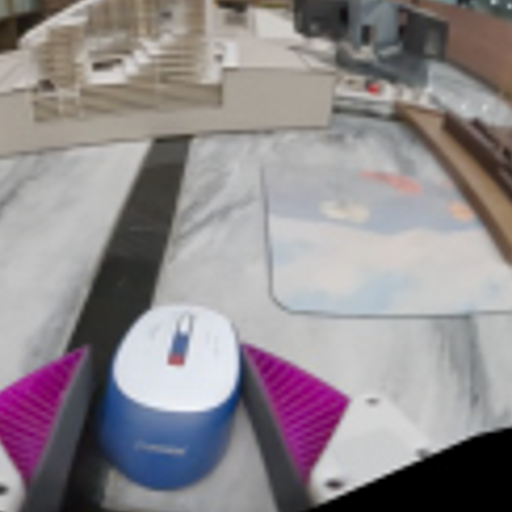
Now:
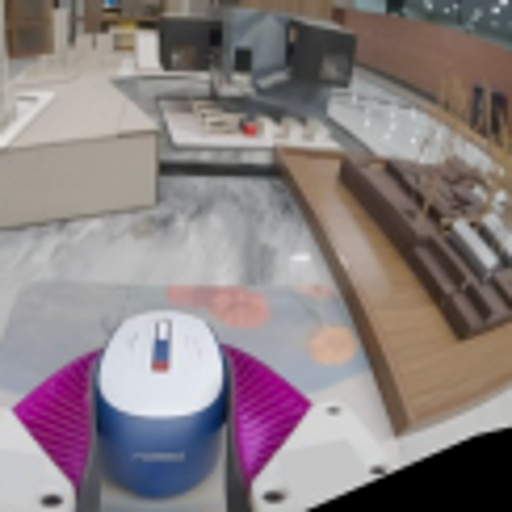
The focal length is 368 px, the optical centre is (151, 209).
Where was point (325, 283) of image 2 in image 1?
[447, 182]
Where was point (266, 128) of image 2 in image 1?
[386, 88]
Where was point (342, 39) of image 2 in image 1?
[438, 25]
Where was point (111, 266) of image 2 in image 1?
[317, 157]
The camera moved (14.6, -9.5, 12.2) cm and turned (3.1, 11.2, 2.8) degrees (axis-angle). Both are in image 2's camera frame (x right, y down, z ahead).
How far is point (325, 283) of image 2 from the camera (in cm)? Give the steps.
Same point in image 1: (447, 182)
Lens distortion: too large to triangulate
Estimated depth ≈ 29.4 cm
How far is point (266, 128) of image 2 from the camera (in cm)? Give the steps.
Same point in image 1: (386, 88)
Lens distortion: too large to triangulate
Estimated depth ≈ 57.8 cm
